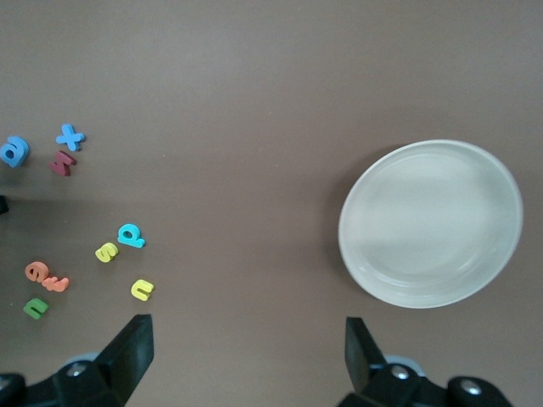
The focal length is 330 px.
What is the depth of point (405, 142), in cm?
36.3
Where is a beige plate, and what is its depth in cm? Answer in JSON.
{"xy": [431, 222], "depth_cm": 38.2}
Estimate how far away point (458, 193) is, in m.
0.370
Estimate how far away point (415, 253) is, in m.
0.394
